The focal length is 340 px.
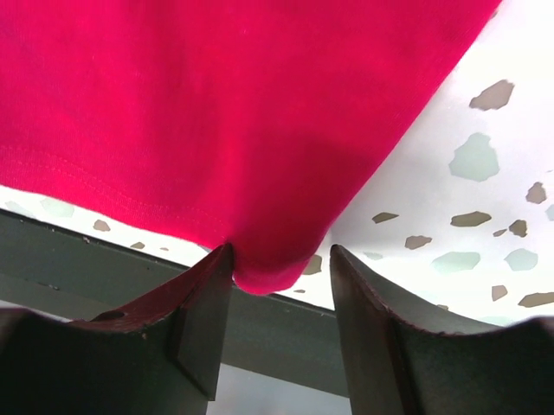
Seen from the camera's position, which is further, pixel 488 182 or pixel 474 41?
pixel 488 182

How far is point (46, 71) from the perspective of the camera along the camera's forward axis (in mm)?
105

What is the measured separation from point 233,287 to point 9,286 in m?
0.164

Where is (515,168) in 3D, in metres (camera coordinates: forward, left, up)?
(0.112, -0.077, 0.015)

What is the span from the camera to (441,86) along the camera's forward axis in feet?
0.320

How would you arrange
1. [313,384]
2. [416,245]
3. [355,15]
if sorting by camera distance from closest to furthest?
[355,15] < [416,245] < [313,384]

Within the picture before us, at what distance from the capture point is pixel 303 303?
19.5 cm

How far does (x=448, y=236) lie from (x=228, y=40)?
0.111 metres

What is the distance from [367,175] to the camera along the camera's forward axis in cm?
11.5

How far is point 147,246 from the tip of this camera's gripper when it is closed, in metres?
0.078

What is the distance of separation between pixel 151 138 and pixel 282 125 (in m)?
0.046

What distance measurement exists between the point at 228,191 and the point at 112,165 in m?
0.045

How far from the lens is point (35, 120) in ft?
0.393

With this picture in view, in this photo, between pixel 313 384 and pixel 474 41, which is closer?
pixel 474 41

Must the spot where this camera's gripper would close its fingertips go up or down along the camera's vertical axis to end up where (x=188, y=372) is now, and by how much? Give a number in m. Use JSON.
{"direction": "down", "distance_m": 0.020}

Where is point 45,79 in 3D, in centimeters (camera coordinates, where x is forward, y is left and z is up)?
(10.8, 7.6, 4.3)

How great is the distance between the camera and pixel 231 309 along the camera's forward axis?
20.8 cm

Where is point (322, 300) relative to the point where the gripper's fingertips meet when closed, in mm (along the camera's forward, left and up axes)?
(40, -23, -31)

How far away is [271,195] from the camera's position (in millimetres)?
124

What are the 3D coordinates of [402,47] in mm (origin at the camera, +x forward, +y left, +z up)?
(86, -30, 42)

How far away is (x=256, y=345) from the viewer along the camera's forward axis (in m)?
0.236

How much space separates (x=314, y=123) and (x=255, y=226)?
5.0cm

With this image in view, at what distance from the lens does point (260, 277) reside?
154 mm

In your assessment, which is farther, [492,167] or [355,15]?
[492,167]

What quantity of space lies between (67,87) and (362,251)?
12.9 cm

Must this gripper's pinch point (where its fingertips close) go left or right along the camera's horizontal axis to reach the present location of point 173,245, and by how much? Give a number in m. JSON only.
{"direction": "left", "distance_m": 0.056}

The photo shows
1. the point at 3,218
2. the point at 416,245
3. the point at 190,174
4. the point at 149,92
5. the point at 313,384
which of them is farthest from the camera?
the point at 313,384
